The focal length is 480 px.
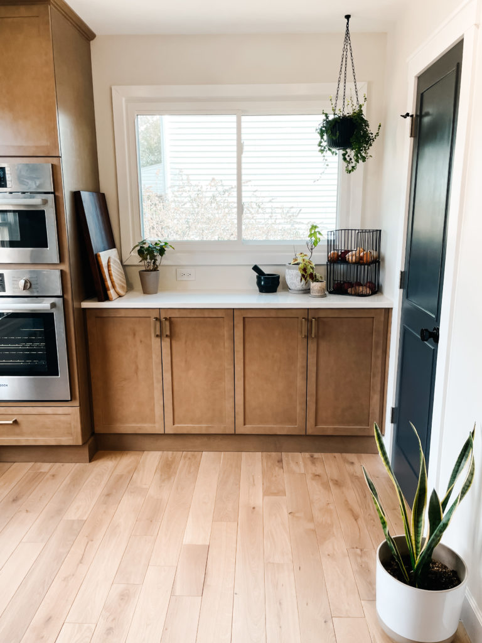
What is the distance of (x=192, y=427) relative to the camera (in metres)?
2.93

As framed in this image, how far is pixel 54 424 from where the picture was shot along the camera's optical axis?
9.05ft

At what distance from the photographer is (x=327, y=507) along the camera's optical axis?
94.2 inches

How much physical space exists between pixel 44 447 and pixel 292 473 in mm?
1456

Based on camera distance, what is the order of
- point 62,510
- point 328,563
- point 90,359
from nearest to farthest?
point 328,563, point 62,510, point 90,359

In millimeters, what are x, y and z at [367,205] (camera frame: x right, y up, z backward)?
(794, 731, -3035)

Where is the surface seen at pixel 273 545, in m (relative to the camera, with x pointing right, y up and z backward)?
(0.15, -0.99, -2.13)

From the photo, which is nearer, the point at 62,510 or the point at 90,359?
the point at 62,510

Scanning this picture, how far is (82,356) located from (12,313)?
44 cm

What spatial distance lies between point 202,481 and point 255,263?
1391mm

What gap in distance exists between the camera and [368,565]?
2.00m

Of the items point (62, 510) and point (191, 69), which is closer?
point (62, 510)

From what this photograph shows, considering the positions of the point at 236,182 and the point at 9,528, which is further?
the point at 236,182

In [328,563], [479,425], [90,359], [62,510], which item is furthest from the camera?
[90,359]

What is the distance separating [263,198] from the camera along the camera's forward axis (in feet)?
10.2

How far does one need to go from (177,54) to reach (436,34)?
1557 mm

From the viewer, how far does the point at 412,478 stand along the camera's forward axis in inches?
92.9

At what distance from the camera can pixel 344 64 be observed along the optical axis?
113 inches

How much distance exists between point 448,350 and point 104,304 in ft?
6.00

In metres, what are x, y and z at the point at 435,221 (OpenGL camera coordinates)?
(0.83, 0.43, -2.05)

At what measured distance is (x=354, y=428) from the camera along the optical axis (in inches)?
114

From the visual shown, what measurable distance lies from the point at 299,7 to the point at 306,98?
0.53m

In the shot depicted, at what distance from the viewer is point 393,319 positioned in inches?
106
